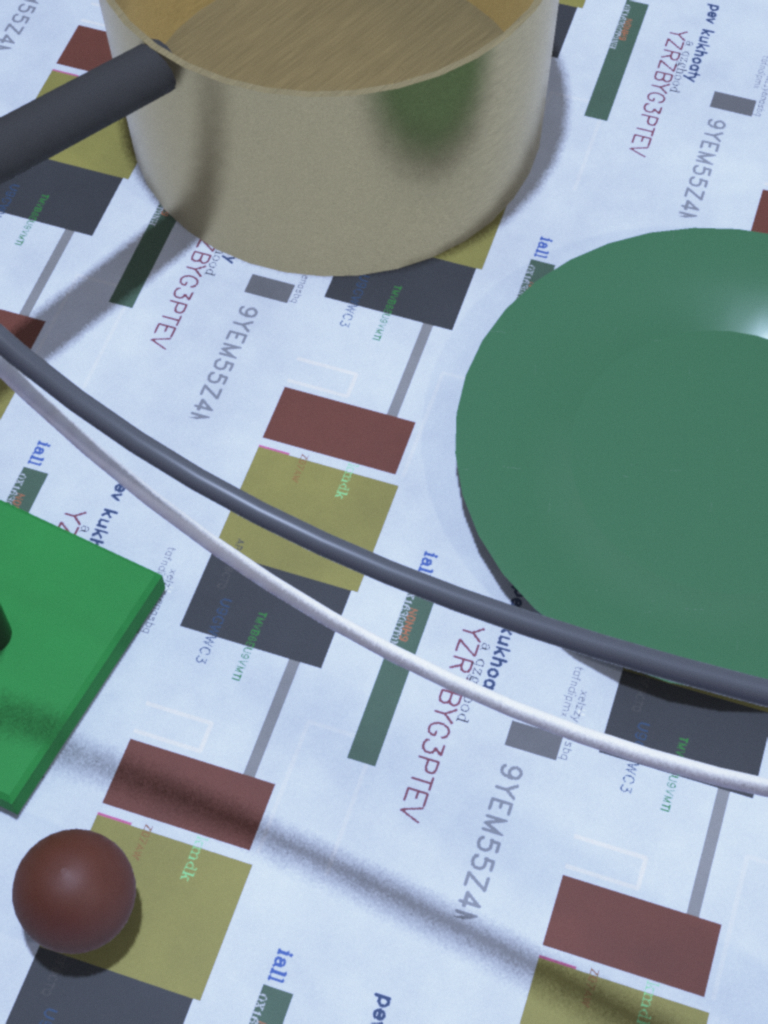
Report the depth difference of the spot at pixel (x=696, y=183) with respect to the spot at pixel (x=306, y=688). Use centimeters. Roughly is fine. Tell me briefly. Looks like 13 cm.
Report the depth difference of the ball at (x=73, y=891) with respect to the spot at pixel (x=681, y=674). Use centimeters. Roughly is fine. Tell me briefly. Looks like 17 cm.
Report the depth difference of the spot at pixel (x=481, y=38) with respect to the spot at pixel (x=519, y=27). Use centimeters. Roughly is fine. Tell me briefly. Looks like 15 cm.
More than 100 cm between the camera and the spot at pixel (x=384, y=734)? (Y/N) N
Range to the spot at pixel (x=675, y=565) in centimeters? Roughly is fine. Tell me briefly. It's roughly 69 cm from the lens.
need distance the spot at pixel (x=681, y=674) to the ball at (x=73, y=891)
Use centimeters. Roughly is fine. Tell me briefly. Around 26 cm.
